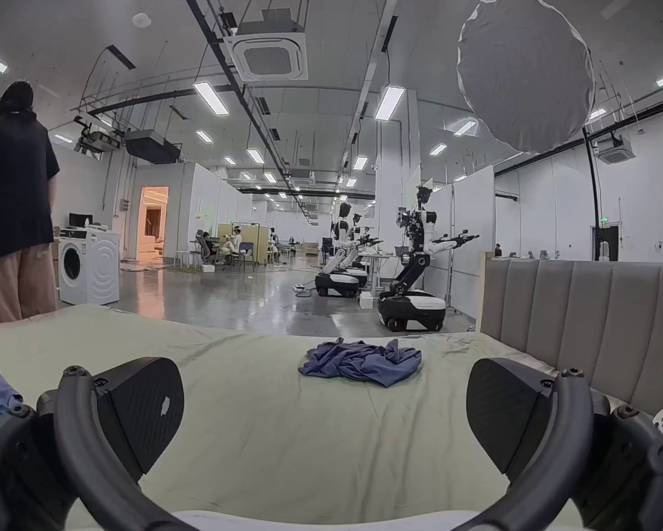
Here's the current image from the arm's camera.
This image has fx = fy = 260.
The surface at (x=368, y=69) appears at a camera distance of 380 centimeters.
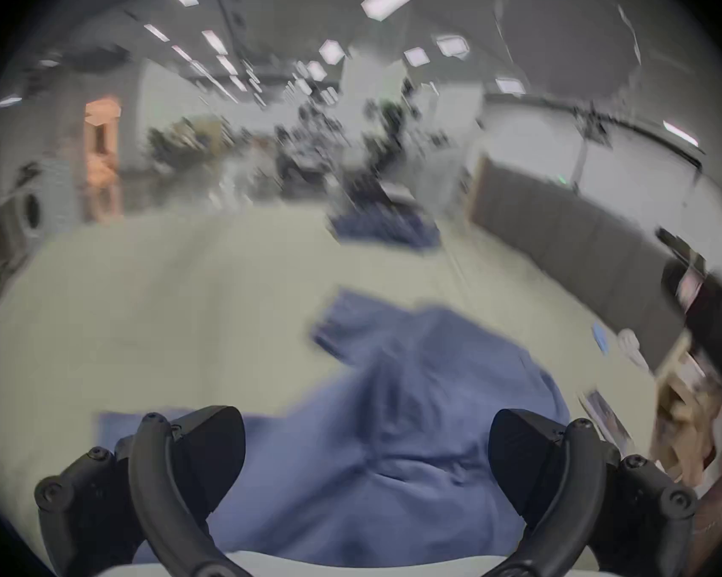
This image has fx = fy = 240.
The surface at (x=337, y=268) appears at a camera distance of 50 centimeters.
